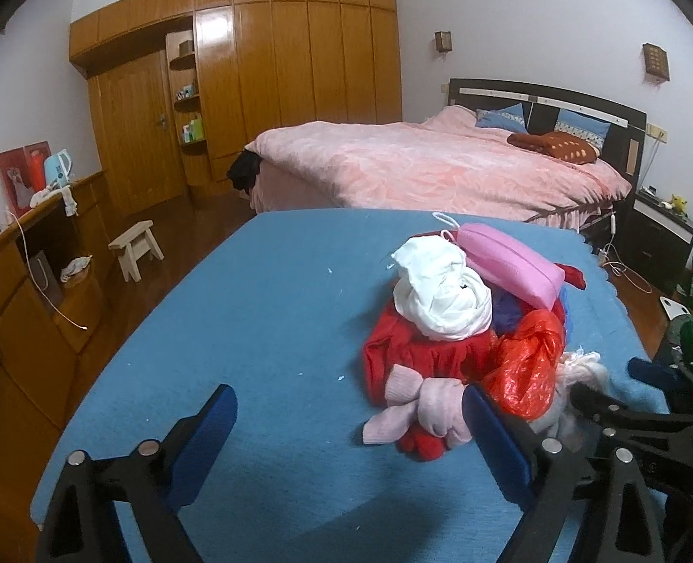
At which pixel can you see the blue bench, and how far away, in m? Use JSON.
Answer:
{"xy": [263, 311], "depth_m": 0.282}

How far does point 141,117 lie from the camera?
228.1cm

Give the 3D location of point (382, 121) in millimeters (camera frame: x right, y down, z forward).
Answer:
(424, -1933, 3134)

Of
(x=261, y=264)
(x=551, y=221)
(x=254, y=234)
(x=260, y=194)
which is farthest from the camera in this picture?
(x=260, y=194)

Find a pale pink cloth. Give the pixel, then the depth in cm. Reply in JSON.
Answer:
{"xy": [425, 407], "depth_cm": 14.4}

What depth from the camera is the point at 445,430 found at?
14.3 cm

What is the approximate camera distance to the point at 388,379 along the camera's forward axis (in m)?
0.164

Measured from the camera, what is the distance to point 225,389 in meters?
0.100

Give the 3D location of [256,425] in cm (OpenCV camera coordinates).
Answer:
(-6.2, 9.8, 17.8)

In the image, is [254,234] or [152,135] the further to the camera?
[152,135]

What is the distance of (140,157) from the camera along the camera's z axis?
2.494m

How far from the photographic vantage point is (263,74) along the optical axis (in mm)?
2296

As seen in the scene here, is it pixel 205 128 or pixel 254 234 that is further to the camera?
pixel 205 128

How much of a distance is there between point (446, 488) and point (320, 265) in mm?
273

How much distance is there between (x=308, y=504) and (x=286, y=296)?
0.209 m

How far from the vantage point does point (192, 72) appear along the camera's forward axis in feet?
6.859

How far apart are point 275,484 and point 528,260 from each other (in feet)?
0.736

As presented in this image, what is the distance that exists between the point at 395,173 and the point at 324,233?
0.300m

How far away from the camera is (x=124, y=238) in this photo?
4.265 ft
